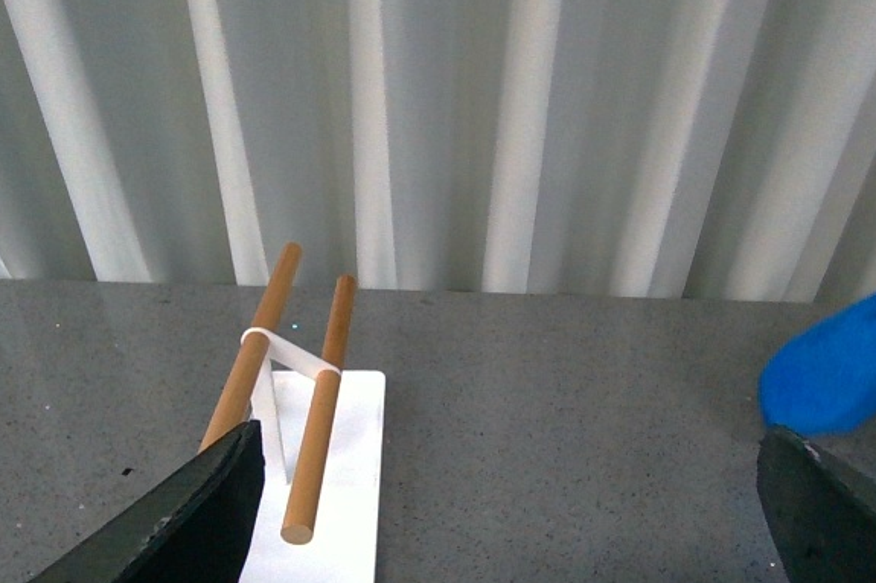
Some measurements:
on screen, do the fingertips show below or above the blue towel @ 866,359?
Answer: Below.
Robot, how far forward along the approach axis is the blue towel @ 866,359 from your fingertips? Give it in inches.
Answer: 11.3 inches.
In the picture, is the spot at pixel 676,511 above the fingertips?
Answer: No.
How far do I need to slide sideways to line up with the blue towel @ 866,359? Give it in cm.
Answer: 29.5 centimetres right.
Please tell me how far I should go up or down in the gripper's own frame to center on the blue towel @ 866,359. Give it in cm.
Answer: 17.6 centimetres down.
